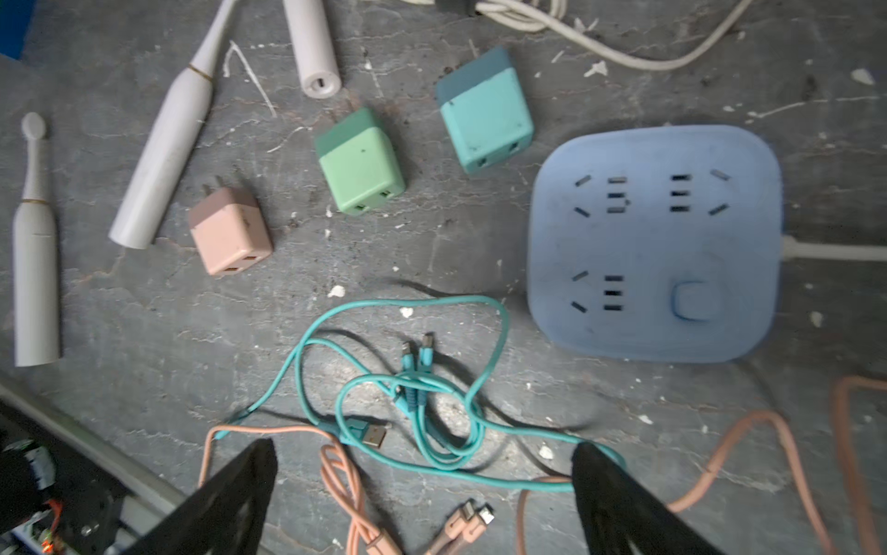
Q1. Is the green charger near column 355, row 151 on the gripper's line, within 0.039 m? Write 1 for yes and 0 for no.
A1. 0

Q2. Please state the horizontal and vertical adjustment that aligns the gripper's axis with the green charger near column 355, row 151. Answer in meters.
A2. Left: 0.043 m, up: 0.069 m.

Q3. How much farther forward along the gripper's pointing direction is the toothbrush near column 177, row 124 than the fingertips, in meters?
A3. About 0.180 m.

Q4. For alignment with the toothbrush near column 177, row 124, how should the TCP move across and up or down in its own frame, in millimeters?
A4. Left: 180 mm, up: 81 mm.

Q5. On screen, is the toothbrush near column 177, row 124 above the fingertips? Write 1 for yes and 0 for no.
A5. 1.

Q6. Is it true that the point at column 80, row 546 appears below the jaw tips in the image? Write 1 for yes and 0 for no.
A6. 1.

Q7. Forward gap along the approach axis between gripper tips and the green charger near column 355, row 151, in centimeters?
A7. About 12.8 cm.

